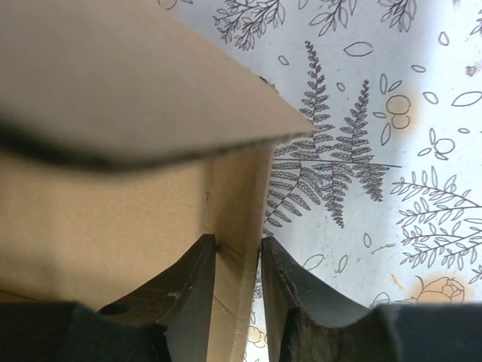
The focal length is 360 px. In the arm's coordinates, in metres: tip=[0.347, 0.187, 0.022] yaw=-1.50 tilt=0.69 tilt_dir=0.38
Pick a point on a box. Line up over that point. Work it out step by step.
Box: pixel (16, 215)
Spot straight below the gripper: (237, 242)
Error right in the picture: about -0.129 m
Error up in the picture: about -0.001 m
Picture right, in the arm's axes = (cos(yaw), sin(yaw)) = (cos(-1.50), sin(-1.50)) = (0.071, -0.997)
Picture up, in the arm's axes = (-sin(yaw), cos(yaw)) = (0.997, 0.071)
Move = error right * picture right + error up * picture up = -0.129 * (0.071, -0.997) + (-0.001) * (0.997, 0.071) = (-0.010, 0.129) m
Goal = tip + move = (0.347, 0.187) + (-0.010, 0.129) = (0.337, 0.316) m
Distance to move = sqrt((-0.010)^2 + 0.129^2) = 0.129 m
Lined up to begin with (within 0.02 m)? 0.129 >= 0.02, so no
